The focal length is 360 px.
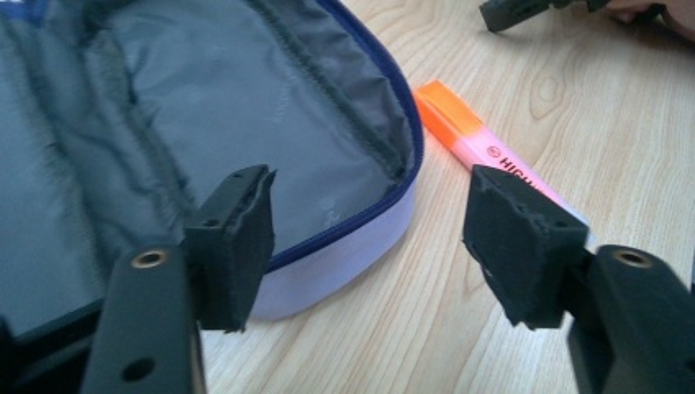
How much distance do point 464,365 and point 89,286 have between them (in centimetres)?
14.6

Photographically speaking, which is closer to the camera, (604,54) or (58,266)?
(58,266)

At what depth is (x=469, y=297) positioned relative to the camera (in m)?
0.17

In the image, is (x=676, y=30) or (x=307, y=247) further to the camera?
(x=676, y=30)

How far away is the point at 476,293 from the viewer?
0.548 ft

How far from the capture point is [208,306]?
77 millimetres

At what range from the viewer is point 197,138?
179 mm

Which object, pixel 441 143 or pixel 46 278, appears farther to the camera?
pixel 441 143

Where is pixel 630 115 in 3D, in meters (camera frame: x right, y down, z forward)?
(0.190, -0.055, 0.237)

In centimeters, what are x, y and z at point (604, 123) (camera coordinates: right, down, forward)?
(16.7, -4.8, 23.1)

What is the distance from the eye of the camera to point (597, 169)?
0.694 feet

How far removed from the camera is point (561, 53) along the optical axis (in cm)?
26.0

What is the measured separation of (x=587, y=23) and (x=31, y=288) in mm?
379

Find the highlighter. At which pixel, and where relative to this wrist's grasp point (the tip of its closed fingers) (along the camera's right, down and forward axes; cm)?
(484, 155), offset (6.4, -3.0, 7.7)

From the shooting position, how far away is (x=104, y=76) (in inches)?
7.47

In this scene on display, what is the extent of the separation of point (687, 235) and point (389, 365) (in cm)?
18.6

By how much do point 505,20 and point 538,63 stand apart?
3.8 cm

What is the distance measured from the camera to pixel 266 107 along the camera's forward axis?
0.19m
